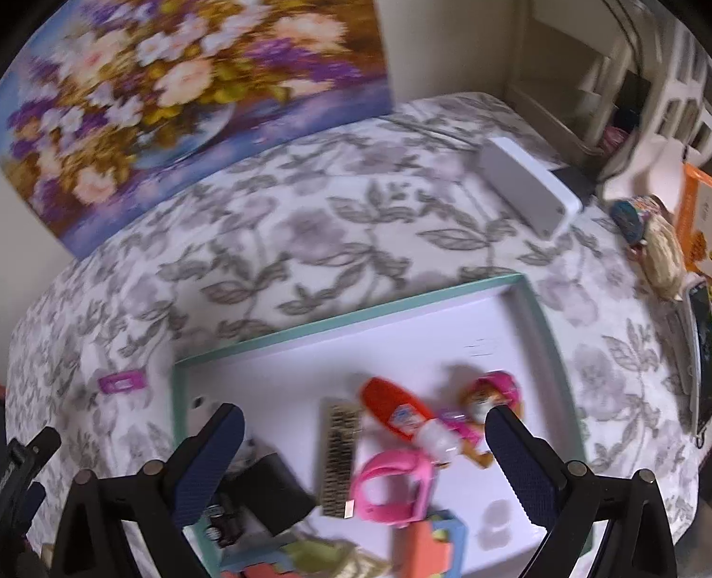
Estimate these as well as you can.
Query: How far back from the lens is the teal tray located at (352, 314), in mm?
Result: 201
Query: Can you tell me which is farther away, the spot at (133, 305) or the spot at (409, 306)?
Result: spot at (133, 305)
Query: Is the spot at (405, 109) farther from the camera than the spot at (515, 153)?
Result: yes
